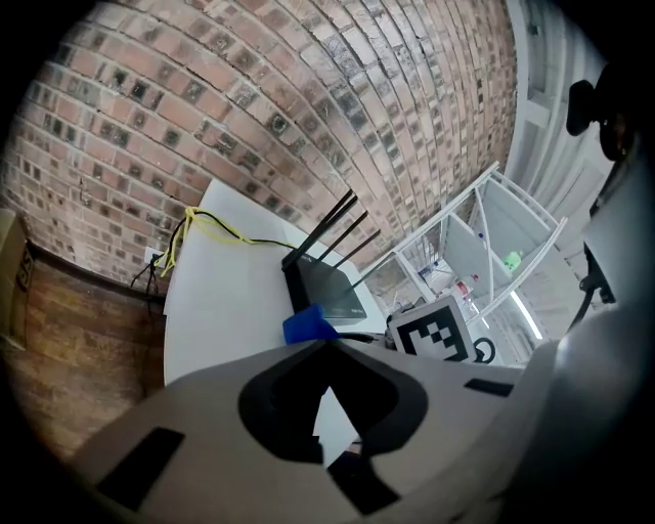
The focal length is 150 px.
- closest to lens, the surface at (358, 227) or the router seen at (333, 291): the router seen at (333, 291)
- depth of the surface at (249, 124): 11.2 inches
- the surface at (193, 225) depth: 8.5 inches
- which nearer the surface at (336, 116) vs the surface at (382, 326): the surface at (336, 116)
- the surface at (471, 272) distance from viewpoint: 39.6 inches
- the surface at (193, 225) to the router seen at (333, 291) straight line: 12.9 inches
